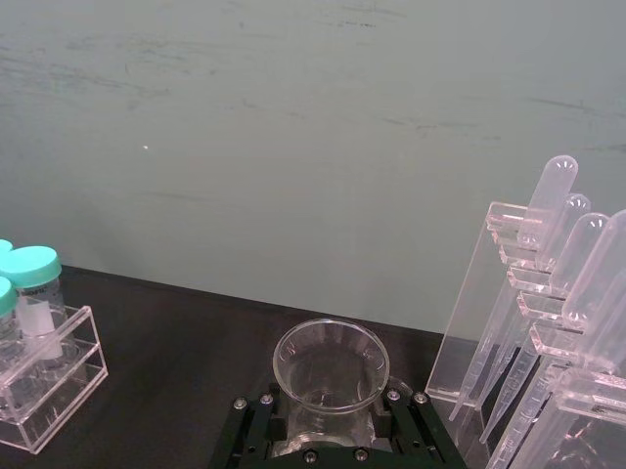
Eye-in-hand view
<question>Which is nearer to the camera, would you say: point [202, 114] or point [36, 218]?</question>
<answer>point [202, 114]</answer>
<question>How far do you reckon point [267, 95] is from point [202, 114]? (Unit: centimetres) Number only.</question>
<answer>11.4</answer>
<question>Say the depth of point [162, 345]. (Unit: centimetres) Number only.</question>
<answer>36.2</answer>
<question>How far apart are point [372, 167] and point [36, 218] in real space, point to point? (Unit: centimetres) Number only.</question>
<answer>68.1</answer>
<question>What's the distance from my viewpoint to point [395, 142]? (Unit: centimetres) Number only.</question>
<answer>57.5</answer>
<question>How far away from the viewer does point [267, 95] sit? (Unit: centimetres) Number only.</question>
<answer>57.6</answer>
